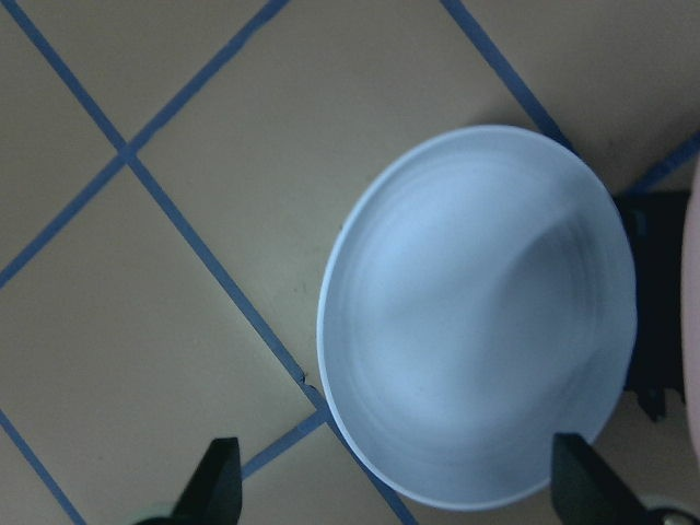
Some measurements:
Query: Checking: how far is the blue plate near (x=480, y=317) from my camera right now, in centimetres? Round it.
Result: 32 centimetres.
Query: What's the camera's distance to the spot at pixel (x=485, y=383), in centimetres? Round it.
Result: 32 centimetres.
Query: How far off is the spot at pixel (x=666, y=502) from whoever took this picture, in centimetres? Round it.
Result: 33 centimetres.
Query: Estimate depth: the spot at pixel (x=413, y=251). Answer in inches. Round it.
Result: 12 inches.
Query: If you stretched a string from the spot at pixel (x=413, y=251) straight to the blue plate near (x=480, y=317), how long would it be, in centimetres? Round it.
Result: 6 centimetres.
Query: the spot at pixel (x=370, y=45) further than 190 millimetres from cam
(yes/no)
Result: Yes.
